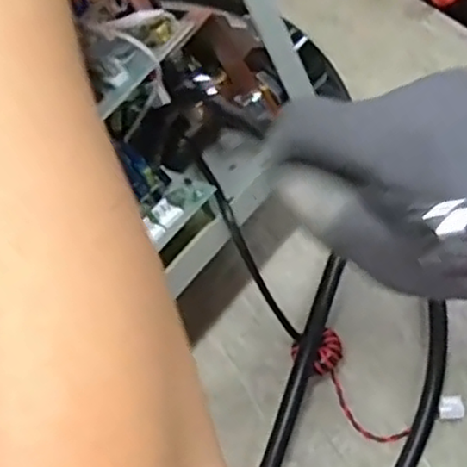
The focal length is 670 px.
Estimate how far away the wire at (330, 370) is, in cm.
38.2
